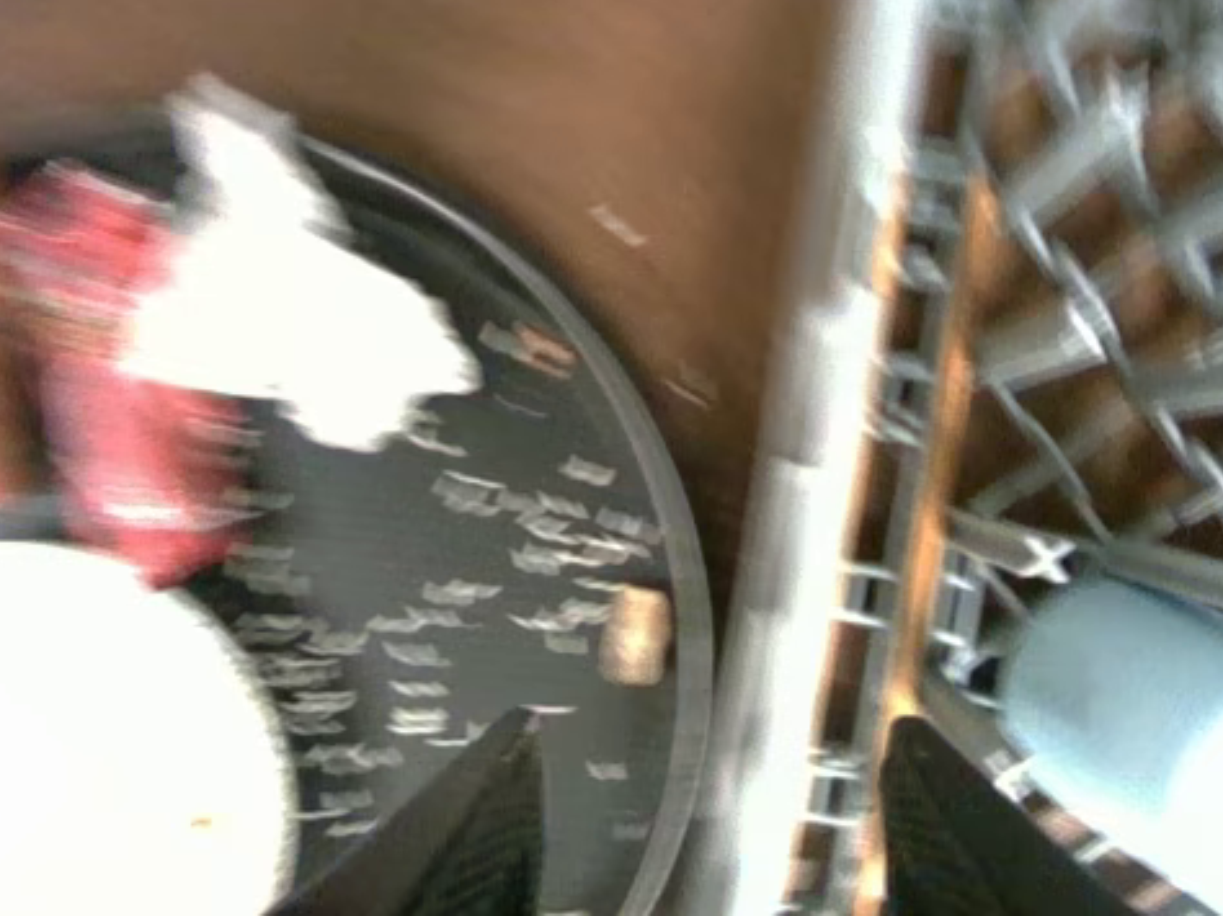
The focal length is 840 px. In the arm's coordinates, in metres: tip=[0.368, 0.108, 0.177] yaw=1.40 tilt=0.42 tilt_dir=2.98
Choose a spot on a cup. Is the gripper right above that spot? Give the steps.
Cup: at (1203, 744)
Spot straight below the gripper: (704, 548)
Offset right in the picture ≈ 0.109 m
Offset up in the picture ≈ -0.029 m
Picture right, in the arm's axes = (cos(yaw), sin(yaw)) = (cos(1.40), sin(1.40)) = (0.170, 0.985)
Picture up, in the arm's axes = (-sin(yaw), cos(yaw)) = (-0.985, 0.170)
Move = offset right · picture right + offset up · picture up = 0.109 · (0.170, 0.985) + (-0.029) · (-0.985, 0.170) = (0.047, 0.102) m
Goal = tip + move = (0.368, 0.108) + (0.047, 0.102) = (0.415, 0.210) m
Distance to move = √(0.047² + 0.102²) = 0.112 m
Lined up (within 0.02 m)? 0.112 ≥ 0.02, so no
